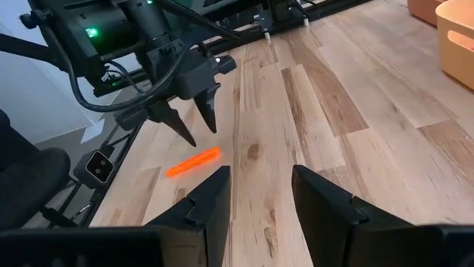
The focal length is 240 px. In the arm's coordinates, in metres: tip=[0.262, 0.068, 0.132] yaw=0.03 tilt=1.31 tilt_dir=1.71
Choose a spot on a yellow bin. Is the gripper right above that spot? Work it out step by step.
Yellow bin: at (455, 44)
Where the gripper would land: below the image
Offset right in the image ≈ 0.221 m
Offset up in the image ≈ 0.210 m
Image right, in the arm's axes = (cos(yaw), sin(yaw)) = (cos(0.03), sin(0.03)) = (1.000, 0.030)
Image up, in the arm's axes = (-sin(yaw), cos(yaw)) = (-0.030, 1.000)
Move = offset right × image right + offset up × image up = 0.221 × (1.000, 0.030) + 0.210 × (-0.030, 1.000) = (0.215, 0.217) m
Target = tip + move = (0.262, 0.068) + (0.215, 0.217) = (0.477, 0.285) m
Distance to move = √(0.215² + 0.217²) = 0.305 m
Lined up (within 0.02 m)? 0.305 ≥ 0.02, so no
